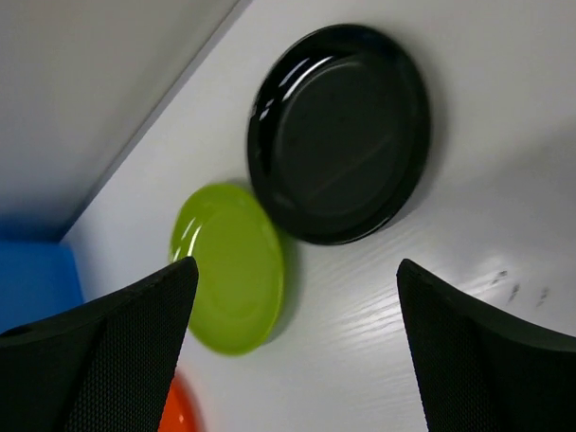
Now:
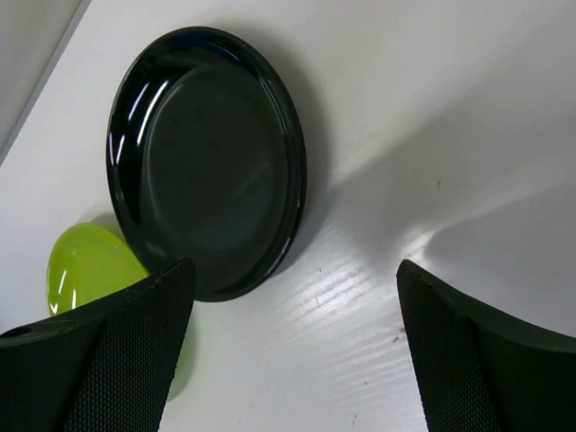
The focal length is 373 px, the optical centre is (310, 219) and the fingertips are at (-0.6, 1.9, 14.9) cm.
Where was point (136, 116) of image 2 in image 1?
[287, 84]
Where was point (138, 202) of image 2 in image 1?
[270, 159]
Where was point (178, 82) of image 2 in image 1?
[327, 64]
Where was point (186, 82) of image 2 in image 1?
[333, 64]
